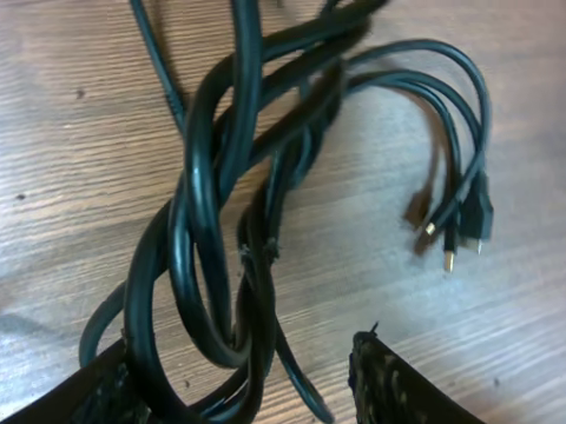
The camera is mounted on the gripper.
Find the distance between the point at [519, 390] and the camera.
Maybe 0.337 m.
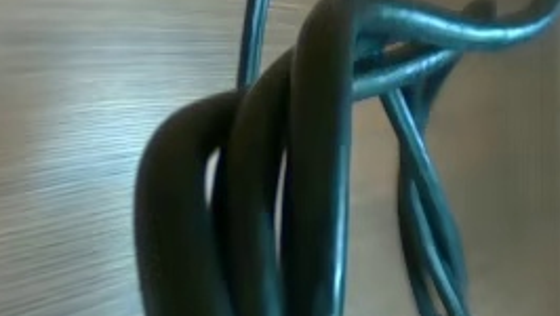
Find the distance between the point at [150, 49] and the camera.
Maybe 0.336 m.
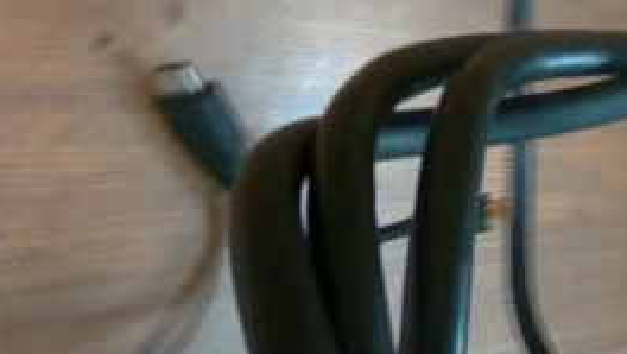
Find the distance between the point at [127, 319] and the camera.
Maybe 0.259 m.
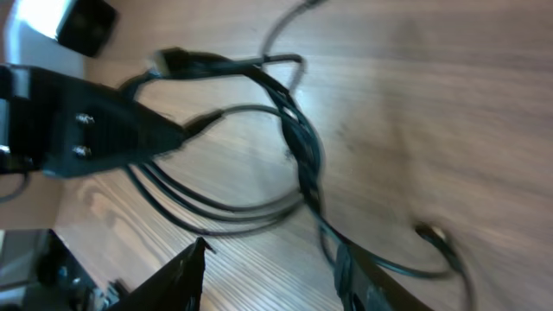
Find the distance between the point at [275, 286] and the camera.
Maybe 0.368 m.
